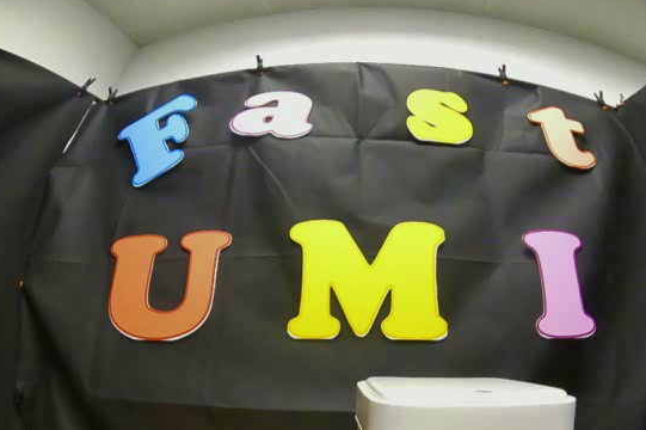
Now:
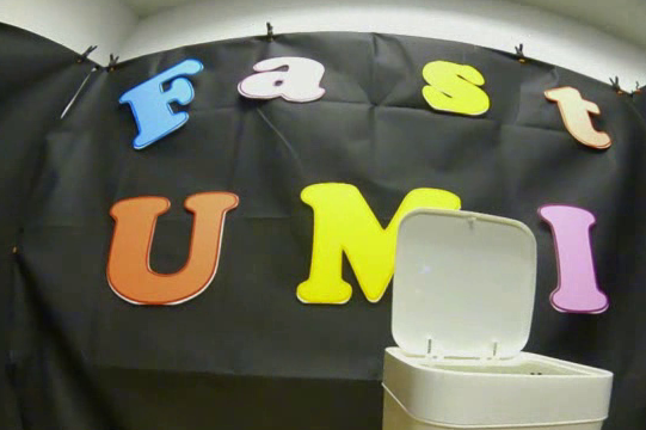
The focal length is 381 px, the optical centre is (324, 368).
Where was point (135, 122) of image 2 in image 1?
[133, 159]
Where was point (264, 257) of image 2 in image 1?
[256, 294]
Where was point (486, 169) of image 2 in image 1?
[470, 198]
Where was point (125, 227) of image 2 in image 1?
[126, 264]
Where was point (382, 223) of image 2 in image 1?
[368, 259]
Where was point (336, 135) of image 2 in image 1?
[323, 171]
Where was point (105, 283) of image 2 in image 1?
[107, 319]
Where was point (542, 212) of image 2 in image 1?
[527, 239]
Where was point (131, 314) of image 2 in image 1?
[132, 349]
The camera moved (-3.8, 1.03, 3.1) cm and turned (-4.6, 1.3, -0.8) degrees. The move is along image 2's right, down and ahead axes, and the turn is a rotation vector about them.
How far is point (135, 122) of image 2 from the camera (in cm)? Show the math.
Same point in image 1: (133, 159)
Lens distortion: too large to triangulate
Depth by eye: about 64.4 cm
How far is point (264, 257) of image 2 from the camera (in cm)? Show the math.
Same point in image 1: (256, 294)
Lens distortion: too large to triangulate
Depth by eye: about 71.5 cm
